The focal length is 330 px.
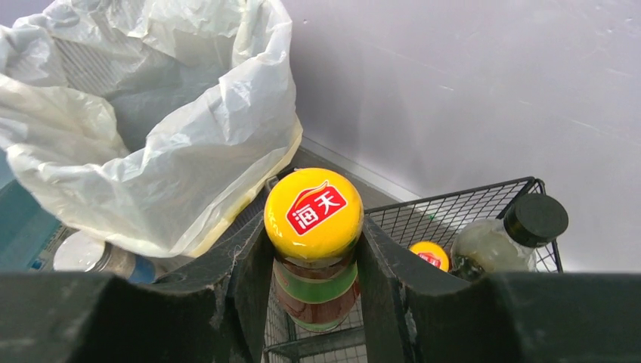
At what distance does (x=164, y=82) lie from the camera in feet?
1.463

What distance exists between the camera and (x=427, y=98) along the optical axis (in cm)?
39.2

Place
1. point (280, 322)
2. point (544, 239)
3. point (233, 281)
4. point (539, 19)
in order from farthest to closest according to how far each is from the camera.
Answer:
1. point (280, 322)
2. point (539, 19)
3. point (544, 239)
4. point (233, 281)

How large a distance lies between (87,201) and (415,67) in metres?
0.345

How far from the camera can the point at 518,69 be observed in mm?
301

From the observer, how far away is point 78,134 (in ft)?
1.130

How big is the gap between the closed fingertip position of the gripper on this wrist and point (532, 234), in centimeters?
14.4

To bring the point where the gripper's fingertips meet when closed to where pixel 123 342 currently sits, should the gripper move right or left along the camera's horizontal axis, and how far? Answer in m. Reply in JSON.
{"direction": "left", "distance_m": 0.020}

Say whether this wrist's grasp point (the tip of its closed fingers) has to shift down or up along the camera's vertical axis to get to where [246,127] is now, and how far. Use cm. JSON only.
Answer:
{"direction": "up", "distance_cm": 6.1}

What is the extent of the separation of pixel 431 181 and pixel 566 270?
225 mm

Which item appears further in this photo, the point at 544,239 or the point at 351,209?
the point at 544,239

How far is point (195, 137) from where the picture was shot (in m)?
0.239

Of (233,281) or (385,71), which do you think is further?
(385,71)

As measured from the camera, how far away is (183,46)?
0.394m

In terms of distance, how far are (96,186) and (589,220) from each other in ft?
1.640

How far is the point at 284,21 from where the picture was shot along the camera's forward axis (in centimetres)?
29.0

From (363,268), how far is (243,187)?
0.771 ft

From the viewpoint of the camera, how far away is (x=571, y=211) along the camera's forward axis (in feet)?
1.270

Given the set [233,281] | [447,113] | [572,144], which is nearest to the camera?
[233,281]

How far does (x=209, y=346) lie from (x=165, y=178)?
0.671 ft

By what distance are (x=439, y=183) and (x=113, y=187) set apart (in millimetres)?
416

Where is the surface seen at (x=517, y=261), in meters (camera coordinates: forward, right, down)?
(0.257, 0.154, 0.062)

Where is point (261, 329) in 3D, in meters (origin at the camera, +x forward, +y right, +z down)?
(0.104, -0.019, 0.047)

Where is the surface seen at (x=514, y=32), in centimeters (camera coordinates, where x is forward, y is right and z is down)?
(28.1, 16.7, -13.0)

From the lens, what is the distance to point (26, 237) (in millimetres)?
539

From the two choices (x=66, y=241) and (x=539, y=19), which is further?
(x=66, y=241)

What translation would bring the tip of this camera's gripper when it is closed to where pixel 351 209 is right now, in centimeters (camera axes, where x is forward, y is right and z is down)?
(-3.7, 1.3, -0.8)
